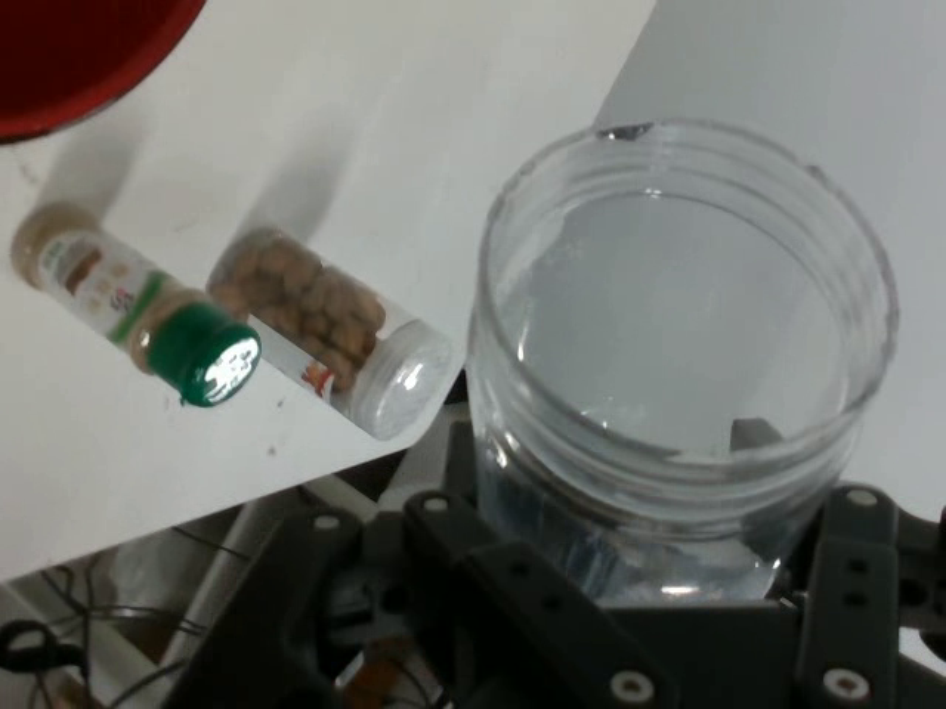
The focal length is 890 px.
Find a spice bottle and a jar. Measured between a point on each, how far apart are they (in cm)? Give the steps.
Spice bottle: at (179, 338), depth ≈ 33.0 cm
Jar: at (376, 362), depth ≈ 43.9 cm
Offset across the image ≈ 6.1 cm
Depth offset = 43.9 - 33.0 = 10.9 cm
Total distance = √(offset across the image² + depth offset²) = √(6.1² + 10.9²) = 12.5 cm
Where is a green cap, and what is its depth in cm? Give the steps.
Pixel: (204, 353)
Edges: (170, 317), (240, 387)
Size in pixels = √((240 - 170)² + (387 - 317)²) = 99 px
Real size ≈ 3.8 cm
Depth = focal length · real size / size in pixels = 890 · 3.8 / 99 = 34.2 cm
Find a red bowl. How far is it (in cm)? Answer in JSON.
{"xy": [74, 55], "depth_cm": 27.7}
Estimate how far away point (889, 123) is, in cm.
89.0
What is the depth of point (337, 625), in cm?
13.5
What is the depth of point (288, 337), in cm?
45.6
